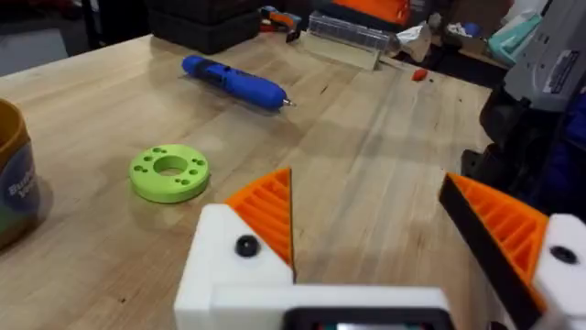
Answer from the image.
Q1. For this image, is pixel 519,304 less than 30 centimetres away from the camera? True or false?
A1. true

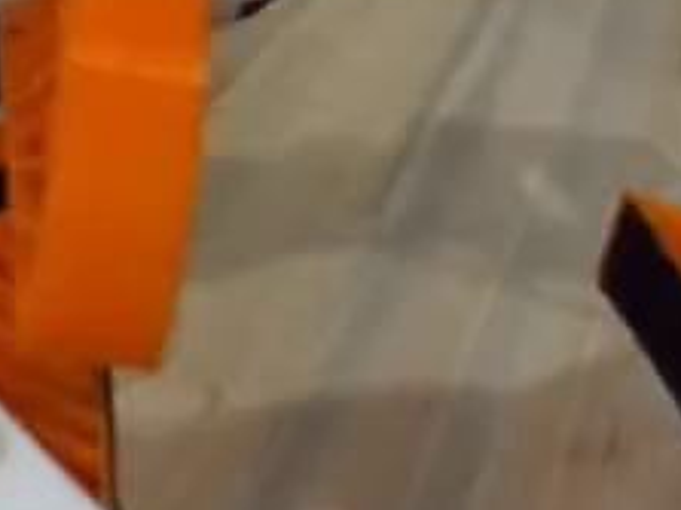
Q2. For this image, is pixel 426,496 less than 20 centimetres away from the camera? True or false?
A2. false

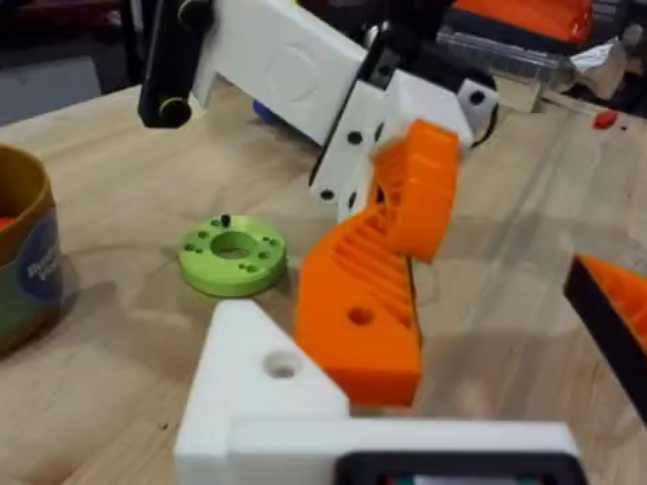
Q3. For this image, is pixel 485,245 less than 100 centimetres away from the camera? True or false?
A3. true

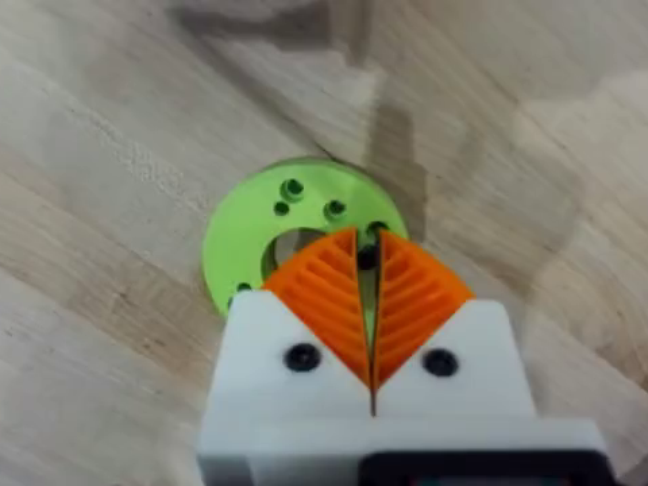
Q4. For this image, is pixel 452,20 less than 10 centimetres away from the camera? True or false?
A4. false

